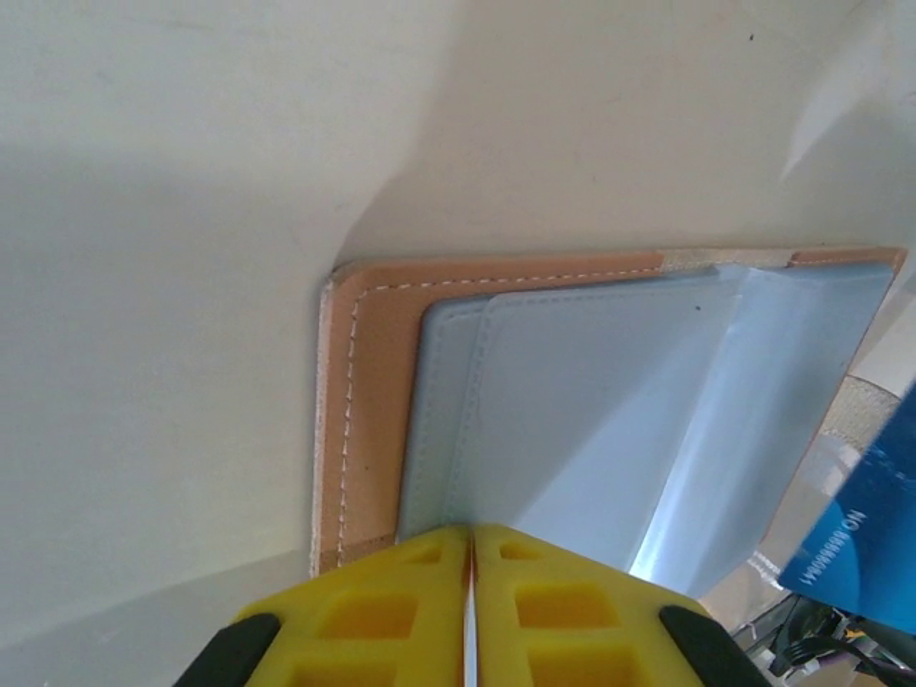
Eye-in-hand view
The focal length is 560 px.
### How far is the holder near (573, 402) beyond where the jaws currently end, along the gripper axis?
1.3 centimeters

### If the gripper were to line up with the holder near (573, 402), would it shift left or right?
right

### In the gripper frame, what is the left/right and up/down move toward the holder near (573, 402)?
right 1.8 centimeters; up 2.1 centimeters

